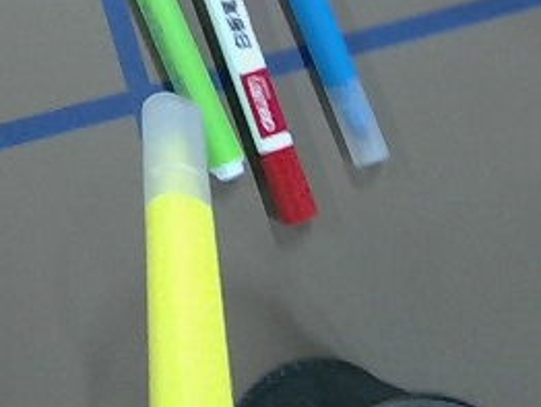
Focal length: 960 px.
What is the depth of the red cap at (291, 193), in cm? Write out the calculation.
Real size ≈ 3.0 cm
Opposite edges: (277, 151), (301, 221)
Size in the image = sqrt((301 - 277)^2 + (221 - 151)^2) = 74 px
Depth = focal length * real size / size in the image = 960 * 3.0 / 74 = 38.9 cm
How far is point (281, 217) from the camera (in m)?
0.394
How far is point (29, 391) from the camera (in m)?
0.378
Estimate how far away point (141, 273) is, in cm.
38.9
